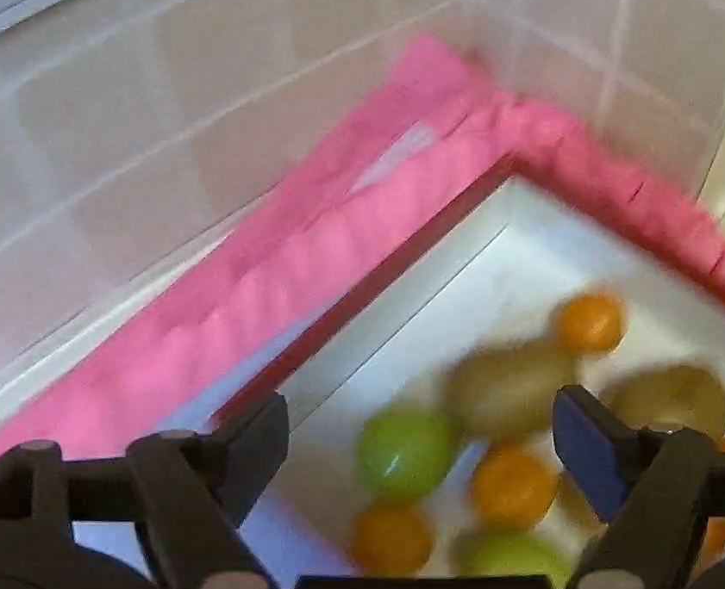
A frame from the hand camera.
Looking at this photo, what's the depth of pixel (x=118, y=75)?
27 centimeters.
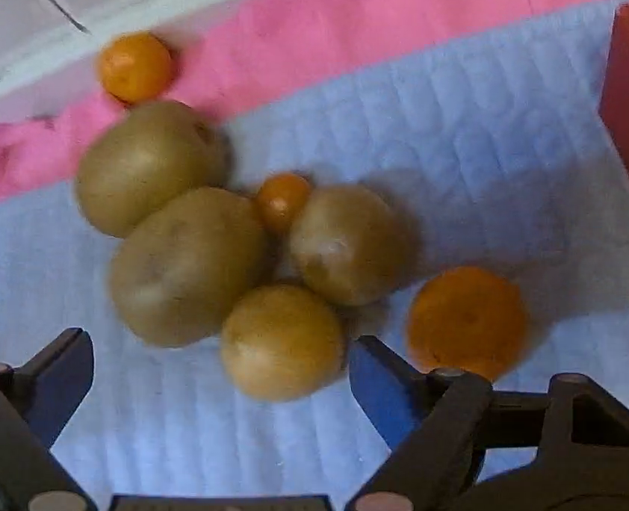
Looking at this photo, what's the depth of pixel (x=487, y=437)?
9 centimeters.
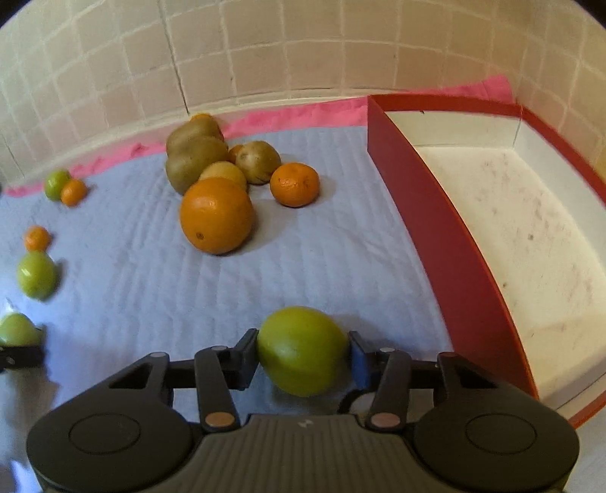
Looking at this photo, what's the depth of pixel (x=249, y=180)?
25 centimeters.
